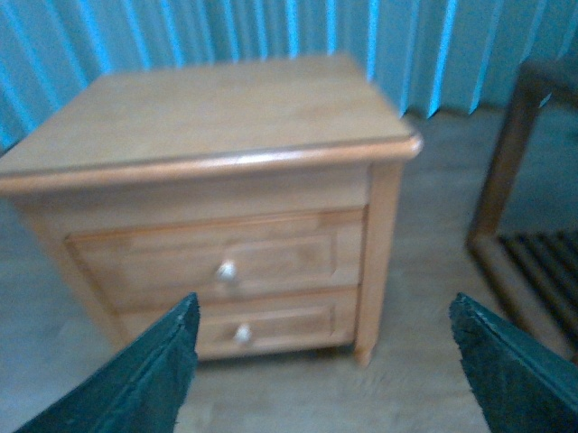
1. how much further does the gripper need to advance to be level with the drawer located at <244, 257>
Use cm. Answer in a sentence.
Looking down the gripper's axis, the fingertips are behind the drawer located at <244, 257> by 31.6 centimeters.
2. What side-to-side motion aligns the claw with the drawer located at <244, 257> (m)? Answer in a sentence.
The arm's lateral step to align the jaws with the drawer located at <244, 257> is 0.070 meters to the left.
